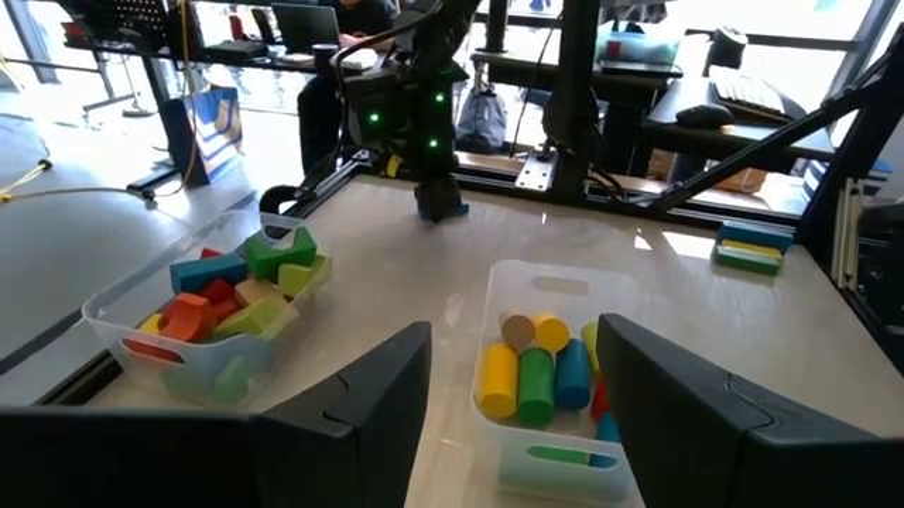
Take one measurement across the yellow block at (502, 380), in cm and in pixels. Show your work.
True span ≈ 3.0 cm
Endpoints: (480, 379), (517, 381)
Span in the image = √((517 − 480)² + (381 − 379)²) = 37 px
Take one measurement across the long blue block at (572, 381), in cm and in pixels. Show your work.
True span ≈ 6.4 cm
Endpoints: (572, 339), (572, 409)
Span in the image = 409 − 339 = 70 px
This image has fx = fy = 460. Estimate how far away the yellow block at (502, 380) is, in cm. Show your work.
Depth = focal length × true span ÷ span in the image = 460 × 3.0 ÷ 37 = 37.3 cm
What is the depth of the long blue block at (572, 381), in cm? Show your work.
Depth = focal length × true span ÷ span in the image = 460 × 6.4 ÷ 70 = 42.1 cm
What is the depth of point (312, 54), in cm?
206.3
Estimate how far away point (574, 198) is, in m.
0.73
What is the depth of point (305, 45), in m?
2.17
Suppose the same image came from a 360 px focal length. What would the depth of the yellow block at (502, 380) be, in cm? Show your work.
Depth = focal length × true span ÷ span in the image = 360 × 3.0 ÷ 37 = 29.2 cm
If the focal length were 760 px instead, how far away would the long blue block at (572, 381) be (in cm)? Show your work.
Depth = focal length × true span ÷ span in the image = 760 × 6.4 ÷ 70 = 69.5 cm
